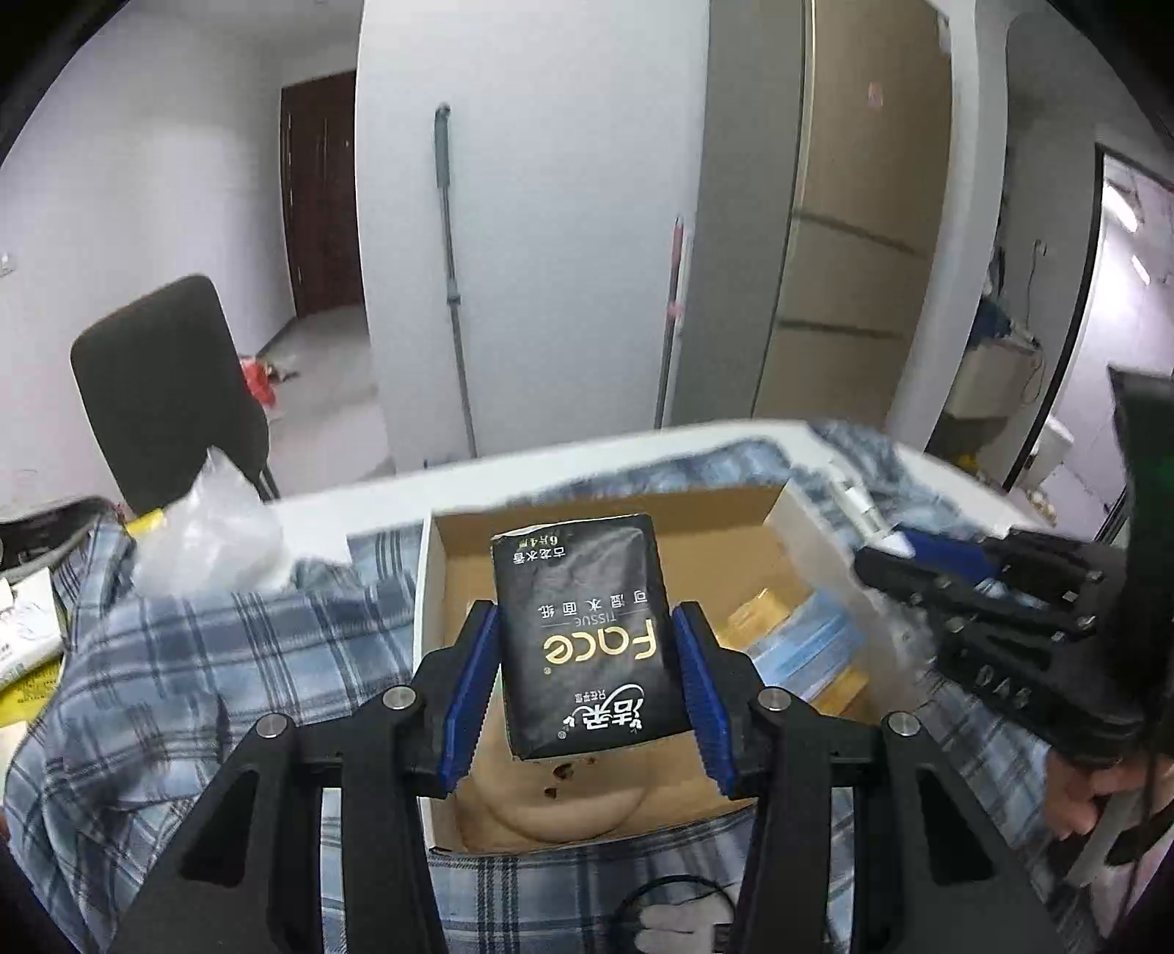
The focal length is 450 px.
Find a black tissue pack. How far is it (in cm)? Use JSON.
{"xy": [588, 650], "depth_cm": 10.9}
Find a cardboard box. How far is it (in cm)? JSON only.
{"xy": [731, 544], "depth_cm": 29.9}
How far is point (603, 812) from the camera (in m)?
0.152
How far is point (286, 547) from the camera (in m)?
0.282
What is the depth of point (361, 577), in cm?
25.7
